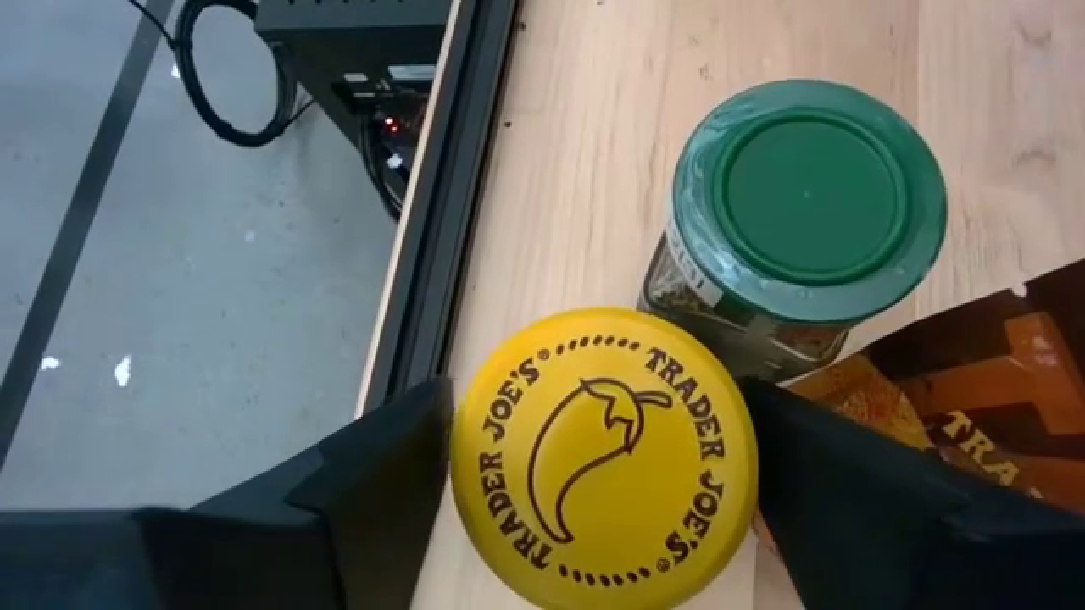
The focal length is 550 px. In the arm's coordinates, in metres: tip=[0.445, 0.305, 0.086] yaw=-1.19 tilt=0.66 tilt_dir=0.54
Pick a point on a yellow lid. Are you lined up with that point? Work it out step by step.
Yellow lid: at (604, 446)
Where the gripper would land if lowered straight down: (597, 406)
Error right in the image ≈ 0.002 m
Error up in the image ≈ -0.009 m
Image right, in the arm's axes = (cos(yaw), sin(yaw)) = (cos(-1.19), sin(-1.19)) = (0.372, -0.928)
Image up, in the arm's axes = (-sin(yaw), cos(yaw)) = (0.928, 0.372)
Move = error right × image right + error up × image up = 0.002 × (0.372, -0.928) + (-0.009) × (0.928, 0.372) = (-0.008, -0.005) m
Target = tip + move = (0.445, 0.305) + (-0.008, -0.005) = (0.437, 0.300) m
Length of the move = √((-0.008)² + (-0.005)²) = 0.009 m
Lined up (within 0.02 m)? 0.009 < 0.02, so yes
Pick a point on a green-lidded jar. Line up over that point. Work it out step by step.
Green-lidded jar: at (801, 244)
Where the gripper would land if lowered straight down: (597, 406)
Error right in the image ≈ 0.035 m
Error up in the image ≈ 0.023 m
Image right, in the arm's axes = (cos(yaw), sin(yaw)) = (cos(-1.19), sin(-1.19)) = (0.372, -0.928)
Image up, in the arm's axes = (-sin(yaw), cos(yaw)) = (0.928, 0.372)
Move = error right × image right + error up × image up = 0.035 × (0.372, -0.928) + 0.023 × (0.928, 0.372) = (0.034, -0.024) m
Target = tip + move = (0.445, 0.305) + (0.034, -0.024) = (0.479, 0.281) m
Length of the move = √(0.034² + (-0.024)²) = 0.042 m
Lined up to begin with (within 0.02 m)? 0.042 ≥ 0.02, so no
